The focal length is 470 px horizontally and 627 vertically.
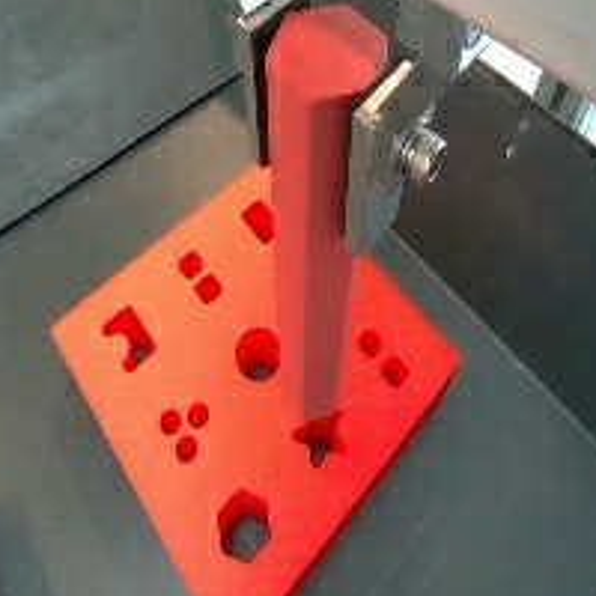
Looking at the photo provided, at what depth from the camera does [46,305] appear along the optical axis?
41.8 centimetres

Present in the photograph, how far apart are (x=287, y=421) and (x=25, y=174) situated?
332 millimetres

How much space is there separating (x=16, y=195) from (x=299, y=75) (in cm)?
44.3

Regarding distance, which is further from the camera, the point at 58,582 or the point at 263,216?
the point at 263,216

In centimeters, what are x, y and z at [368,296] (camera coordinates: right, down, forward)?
(5.7, -0.1, 38.1)

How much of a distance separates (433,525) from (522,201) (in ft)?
0.644

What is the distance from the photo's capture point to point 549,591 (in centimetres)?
33.9

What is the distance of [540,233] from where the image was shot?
350 mm

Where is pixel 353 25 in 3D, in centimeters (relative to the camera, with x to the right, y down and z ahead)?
(1.5, -5.4, 12.1)

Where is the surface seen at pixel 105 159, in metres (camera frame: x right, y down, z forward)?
(-0.207, -0.112, 0.493)

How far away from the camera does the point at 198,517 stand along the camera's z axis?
0.303 meters

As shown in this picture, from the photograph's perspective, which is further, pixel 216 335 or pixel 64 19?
pixel 64 19

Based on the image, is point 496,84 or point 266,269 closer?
point 496,84

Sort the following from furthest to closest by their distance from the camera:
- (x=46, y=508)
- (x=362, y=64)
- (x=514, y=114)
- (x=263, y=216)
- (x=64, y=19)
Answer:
(x=64, y=19)
(x=263, y=216)
(x=46, y=508)
(x=514, y=114)
(x=362, y=64)

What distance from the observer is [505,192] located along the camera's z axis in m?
0.357

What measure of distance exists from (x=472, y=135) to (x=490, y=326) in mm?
141

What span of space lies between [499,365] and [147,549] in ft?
1.023

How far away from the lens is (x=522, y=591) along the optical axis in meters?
0.339

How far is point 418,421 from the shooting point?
0.349 m

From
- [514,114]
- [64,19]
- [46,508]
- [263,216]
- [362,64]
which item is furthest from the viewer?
[64,19]

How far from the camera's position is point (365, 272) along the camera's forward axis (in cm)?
39.1

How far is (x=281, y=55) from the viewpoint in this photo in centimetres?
11.7

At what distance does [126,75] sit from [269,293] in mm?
271
